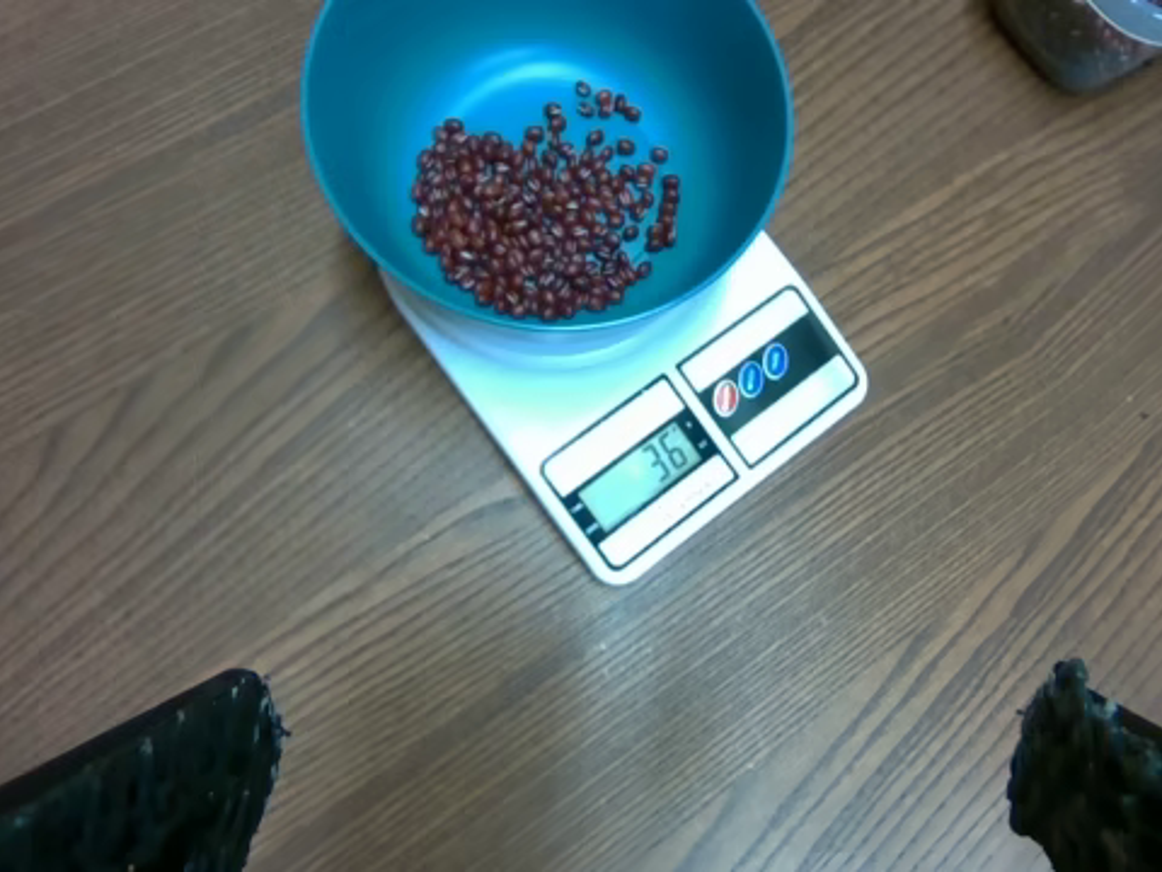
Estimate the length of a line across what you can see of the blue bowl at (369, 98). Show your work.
Real size ≈ 15.8 cm
Edge pixels: (313, 165), (787, 165)
Size in the image = 787 - 313 = 474 px
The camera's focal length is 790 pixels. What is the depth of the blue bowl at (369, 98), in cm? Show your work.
Depth = focal length * real size / size in the image = 790 * 15.8 / 474 = 26.3 cm
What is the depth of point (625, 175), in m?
0.327
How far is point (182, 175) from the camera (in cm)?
34.6
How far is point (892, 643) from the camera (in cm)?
34.8
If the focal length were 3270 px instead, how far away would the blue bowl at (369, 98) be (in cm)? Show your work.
Depth = focal length * real size / size in the image = 3270 * 15.8 / 474 = 109.0 cm
